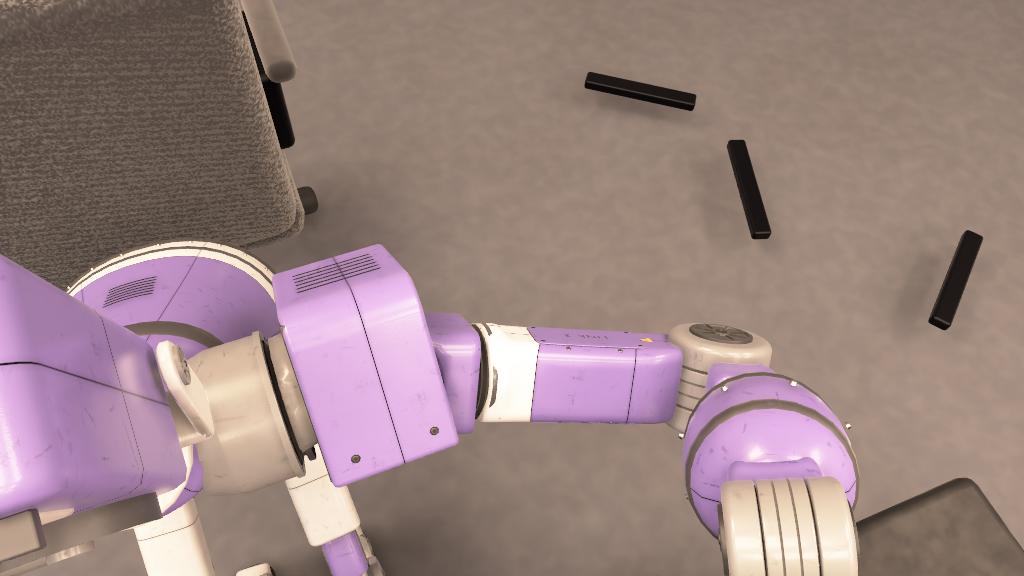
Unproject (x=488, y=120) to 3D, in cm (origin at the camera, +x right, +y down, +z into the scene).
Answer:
(-6.5, -46.2, 222.8)

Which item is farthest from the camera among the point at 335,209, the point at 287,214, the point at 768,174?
the point at 768,174

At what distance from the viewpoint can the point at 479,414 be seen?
68.3 centimetres

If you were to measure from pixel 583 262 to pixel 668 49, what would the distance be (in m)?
0.823

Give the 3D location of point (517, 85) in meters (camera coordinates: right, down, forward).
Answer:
(0.016, -0.578, 2.303)

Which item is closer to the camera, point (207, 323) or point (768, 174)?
point (207, 323)

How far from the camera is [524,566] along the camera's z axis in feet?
5.292

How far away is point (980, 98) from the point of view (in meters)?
2.375

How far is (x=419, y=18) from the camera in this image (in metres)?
2.426

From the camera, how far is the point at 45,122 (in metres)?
0.979

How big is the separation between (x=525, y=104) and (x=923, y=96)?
3.852 feet

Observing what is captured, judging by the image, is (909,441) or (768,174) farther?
(768,174)

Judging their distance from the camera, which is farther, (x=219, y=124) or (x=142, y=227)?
(x=142, y=227)

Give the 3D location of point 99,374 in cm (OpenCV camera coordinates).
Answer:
(-19.3, 4.0, 37.7)

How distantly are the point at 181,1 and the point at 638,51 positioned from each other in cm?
170.2

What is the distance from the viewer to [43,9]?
0.883 meters

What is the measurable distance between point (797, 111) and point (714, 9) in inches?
18.08

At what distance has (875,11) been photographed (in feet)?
8.380

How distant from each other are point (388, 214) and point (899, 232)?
132.3 cm

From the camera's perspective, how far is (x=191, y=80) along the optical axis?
101.0 cm

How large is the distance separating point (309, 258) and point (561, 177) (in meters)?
0.684

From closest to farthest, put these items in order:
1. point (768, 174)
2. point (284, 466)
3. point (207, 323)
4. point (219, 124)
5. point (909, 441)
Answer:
point (284, 466) < point (207, 323) < point (219, 124) < point (909, 441) < point (768, 174)

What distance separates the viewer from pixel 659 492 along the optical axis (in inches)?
67.19
